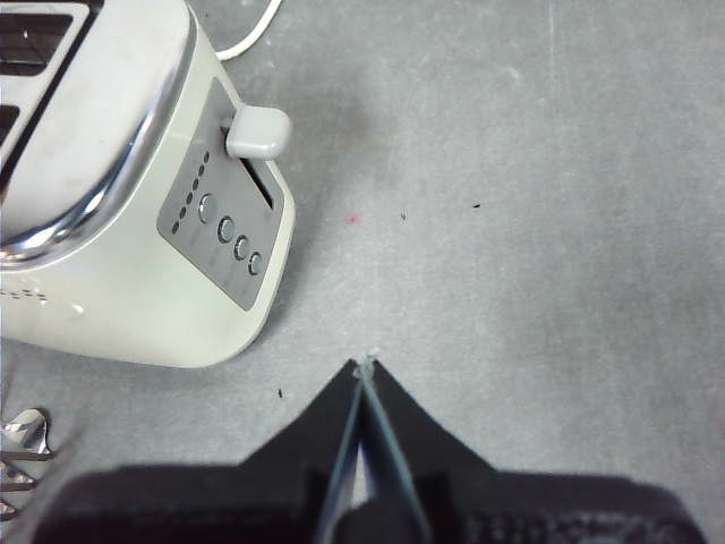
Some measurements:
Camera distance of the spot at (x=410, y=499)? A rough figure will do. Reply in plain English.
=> The distance between the lens and the spot at (x=410, y=499) is 8 cm.
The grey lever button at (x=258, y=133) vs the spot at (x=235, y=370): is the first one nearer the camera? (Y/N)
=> Y.
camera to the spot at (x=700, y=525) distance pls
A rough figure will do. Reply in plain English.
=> Seen from the camera, the spot at (x=700, y=525) lies at a depth of 27 cm.
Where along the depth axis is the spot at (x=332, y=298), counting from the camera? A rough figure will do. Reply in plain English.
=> The range from the camera to the spot at (x=332, y=298) is 35 cm.
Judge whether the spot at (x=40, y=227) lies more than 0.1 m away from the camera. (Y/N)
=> Y.
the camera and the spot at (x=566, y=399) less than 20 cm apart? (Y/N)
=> N.
